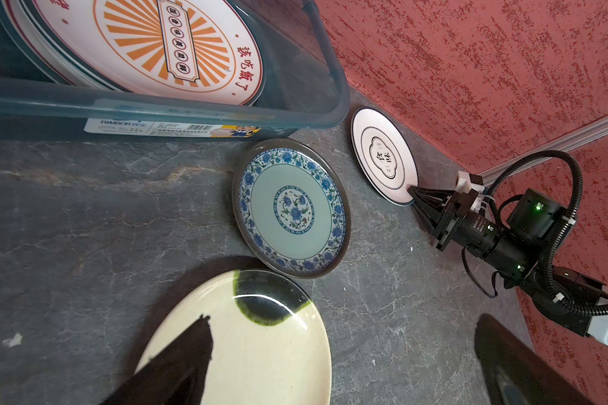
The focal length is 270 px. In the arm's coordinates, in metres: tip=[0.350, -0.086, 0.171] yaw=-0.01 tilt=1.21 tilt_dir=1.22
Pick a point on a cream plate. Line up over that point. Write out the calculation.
Cream plate: pixel (268, 372)
Where the gripper would land: (189, 359)
Gap right in the image ≈ 0.064 m
Gap up in the image ≈ -0.007 m
Image right, in the arm's axes = (cos(yaw), sin(yaw)) = (cos(-0.01), sin(-0.01)) = (1.000, -0.010)
Image up, in the arm's axes = (-sin(yaw), cos(yaw)) = (0.010, 1.000)
Move = gap right × image right + gap up × image up = 0.064 × (1.000, -0.010) + (-0.007) × (0.010, 1.000) = (0.064, -0.008) m
Goal = tip + move = (0.350, -0.086) + (0.064, -0.008) = (0.414, -0.094) m
Length of the move = √(0.064² + (-0.008)²) = 0.064 m
Lined up before the move (within 0.02 m)? 0.064 ≥ 0.02, so no
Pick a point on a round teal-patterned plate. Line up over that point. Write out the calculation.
Round teal-patterned plate: pixel (289, 197)
Where the gripper would land: (189, 359)
Gap right in the image ≈ 0.061 m
Gap up in the image ≈ 0.147 m
Image right, in the arm's axes = (cos(yaw), sin(yaw)) = (cos(-0.01), sin(-0.01)) = (1.000, -0.010)
Image up, in the arm's axes = (-sin(yaw), cos(yaw)) = (0.010, 1.000)
Move = gap right × image right + gap up × image up = 0.061 × (1.000, -0.010) + 0.147 × (0.010, 1.000) = (0.062, 0.146) m
Goal = tip + move = (0.350, -0.086) + (0.062, 0.146) = (0.412, 0.060) m
Length of the move = √(0.062² + 0.146²) = 0.159 m
Lined up before the move (within 0.02 m)? 0.159 ≥ 0.02, so no
